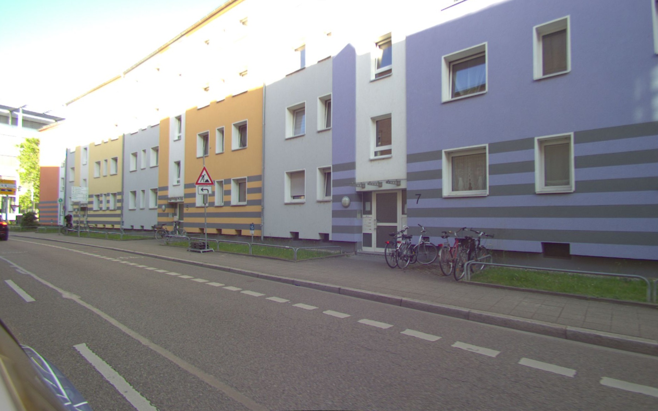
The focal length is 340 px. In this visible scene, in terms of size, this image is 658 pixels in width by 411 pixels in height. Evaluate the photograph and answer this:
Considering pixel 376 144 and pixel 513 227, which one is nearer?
pixel 513 227

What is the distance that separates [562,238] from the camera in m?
7.99

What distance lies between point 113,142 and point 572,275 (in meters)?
30.7

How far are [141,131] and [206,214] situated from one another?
10435 mm

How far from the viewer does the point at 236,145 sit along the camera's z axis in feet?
57.9

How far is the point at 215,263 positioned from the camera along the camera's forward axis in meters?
11.0

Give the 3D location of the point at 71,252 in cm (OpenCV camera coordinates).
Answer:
(-1100, 205, 1492)

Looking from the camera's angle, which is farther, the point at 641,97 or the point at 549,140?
the point at 549,140

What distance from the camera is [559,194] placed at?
808 cm

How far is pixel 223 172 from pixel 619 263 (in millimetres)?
15914

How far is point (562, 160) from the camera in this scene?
840 cm

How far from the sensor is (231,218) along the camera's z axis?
17.3 m

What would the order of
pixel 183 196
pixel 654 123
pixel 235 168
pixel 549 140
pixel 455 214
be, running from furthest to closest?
1. pixel 183 196
2. pixel 235 168
3. pixel 455 214
4. pixel 549 140
5. pixel 654 123

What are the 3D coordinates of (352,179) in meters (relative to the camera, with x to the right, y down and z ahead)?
(1.02, -0.88, 12.29)

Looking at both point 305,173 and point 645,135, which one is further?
point 305,173

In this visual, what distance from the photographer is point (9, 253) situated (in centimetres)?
1395

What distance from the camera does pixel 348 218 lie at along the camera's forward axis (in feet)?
40.4

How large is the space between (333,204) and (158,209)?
14.7 metres

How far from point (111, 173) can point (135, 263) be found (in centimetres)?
1999

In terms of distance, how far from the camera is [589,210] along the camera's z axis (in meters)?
7.71

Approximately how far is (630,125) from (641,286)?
10.9 feet

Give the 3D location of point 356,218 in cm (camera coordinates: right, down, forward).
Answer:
(116, 49, 1218)

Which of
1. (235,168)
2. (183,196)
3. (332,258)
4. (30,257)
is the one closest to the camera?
(332,258)
